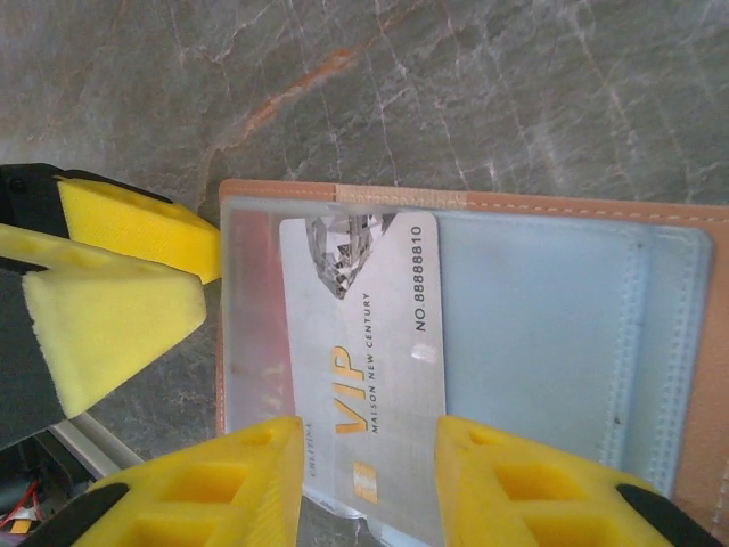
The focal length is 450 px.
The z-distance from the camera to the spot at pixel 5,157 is 33.5 centimeters.
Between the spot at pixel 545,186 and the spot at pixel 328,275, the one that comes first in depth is the spot at pixel 545,186.
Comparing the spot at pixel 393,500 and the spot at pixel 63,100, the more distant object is the spot at pixel 63,100.
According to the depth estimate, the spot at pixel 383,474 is 13.4 centimeters from the camera.
